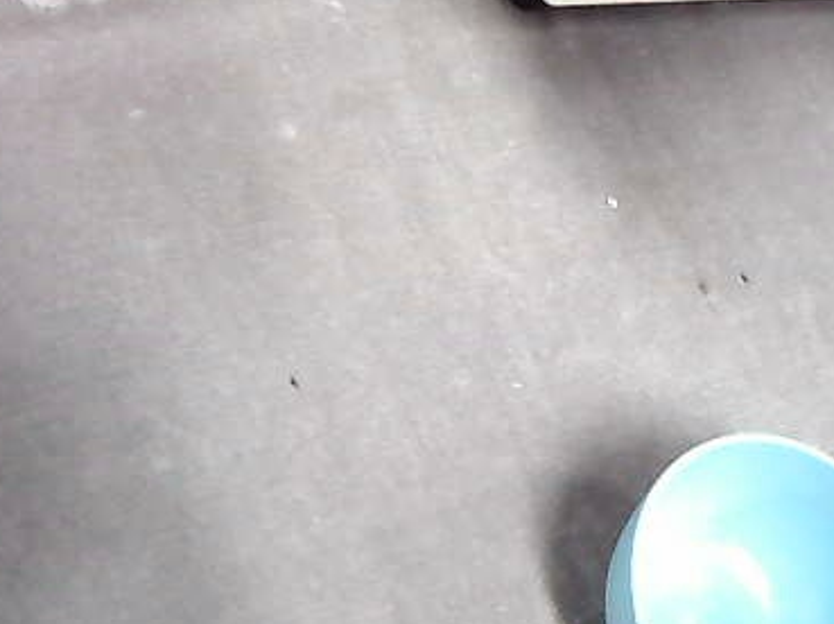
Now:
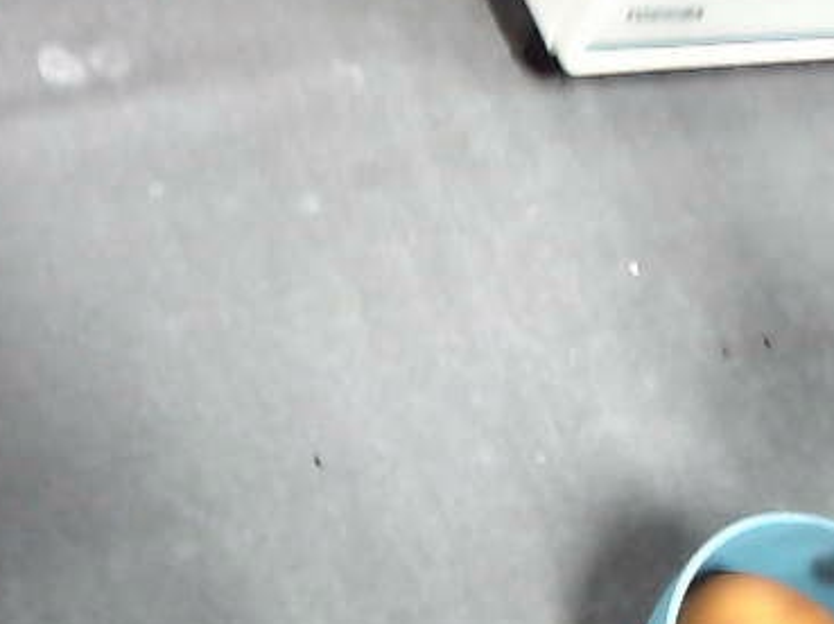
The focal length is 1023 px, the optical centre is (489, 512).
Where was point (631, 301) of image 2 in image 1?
[609, 234]
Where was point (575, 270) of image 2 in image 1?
[553, 202]
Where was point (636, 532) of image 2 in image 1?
[609, 458]
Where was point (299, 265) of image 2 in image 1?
[277, 190]
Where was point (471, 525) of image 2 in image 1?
[446, 448]
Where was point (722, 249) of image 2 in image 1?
[701, 185]
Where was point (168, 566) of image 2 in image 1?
[145, 479]
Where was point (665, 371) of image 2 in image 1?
[642, 303]
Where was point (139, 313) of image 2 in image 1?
[117, 233]
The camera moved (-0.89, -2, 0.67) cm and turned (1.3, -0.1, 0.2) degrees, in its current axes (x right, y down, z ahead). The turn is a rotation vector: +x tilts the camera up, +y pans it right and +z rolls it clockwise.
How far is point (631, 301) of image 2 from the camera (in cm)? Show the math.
In image 1: (609, 234)
Lens distortion: small
With the camera's turn undone = (609, 234) rotated by (-1.3, 0.1, -0.2) degrees = (609, 258)
Shift in y = 258 - 301 = -43 px
Pixels from centre = 258 - 512 = -254 px
Depth = (focal length * move down - pixels from centre * move ahead) / shift = (1023 * (-2) - (-254) * 0.67) / (-43) = (-2046 - (-170.18)) / (-43) = -1875.82 / (-43) = 43.6 cm
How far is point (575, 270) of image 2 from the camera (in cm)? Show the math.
In image 1: (553, 202)
Lens distortion: small
With the camera's turn undone = (553, 202) rotated by (-1.3, 0.1, -0.2) degrees = (553, 227)
Shift in y = 227 - 270 = -43 px
Pixels from centre = 227 - 512 = -285 px
Depth = (focal length * move down - pixels from centre * move ahead) / shift = (1023 * (-2) - (-285) * 0.67) / (-43) = (-2046 - (-190.95)) / (-43) = -1855.05 / (-43) = 43.1 cm
